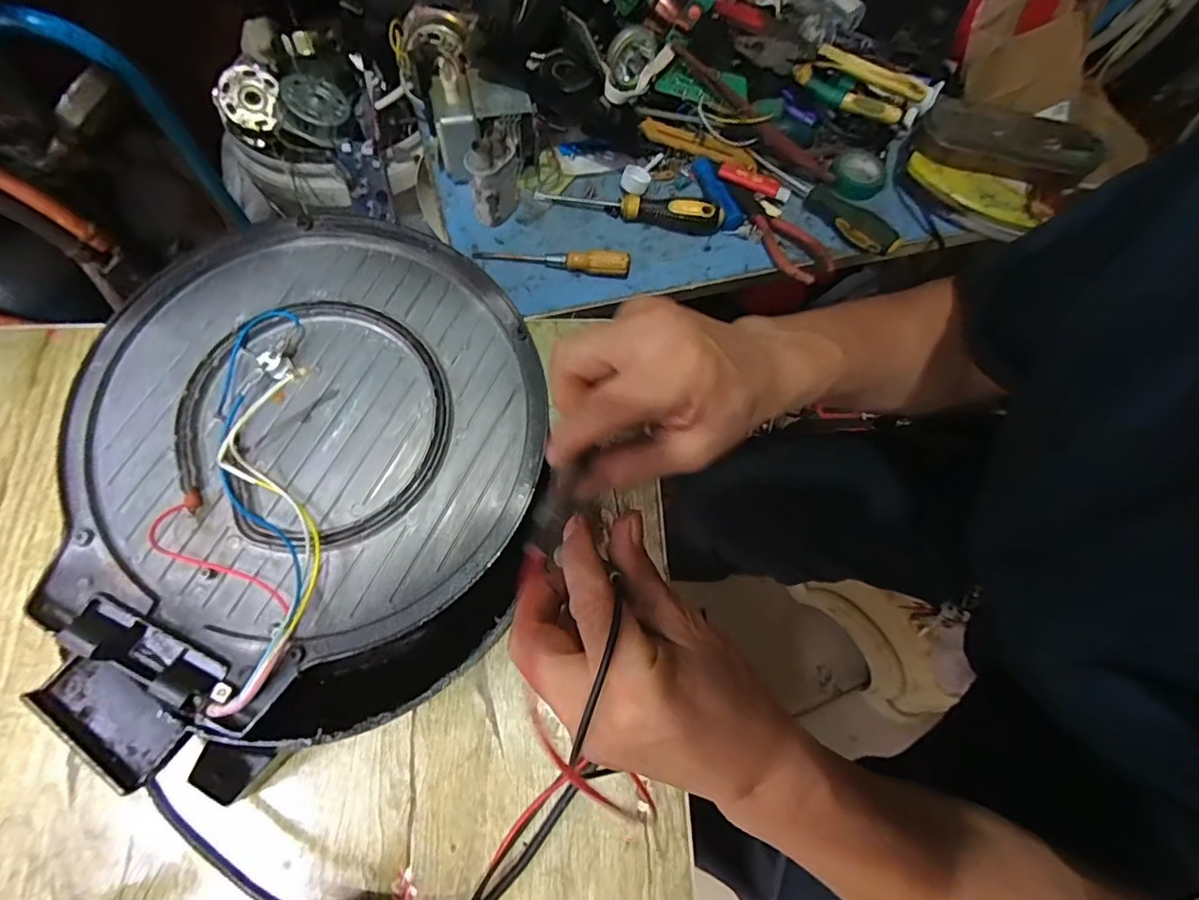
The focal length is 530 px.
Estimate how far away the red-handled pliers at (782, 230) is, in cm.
56.3
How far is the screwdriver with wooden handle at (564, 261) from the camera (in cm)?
52.6
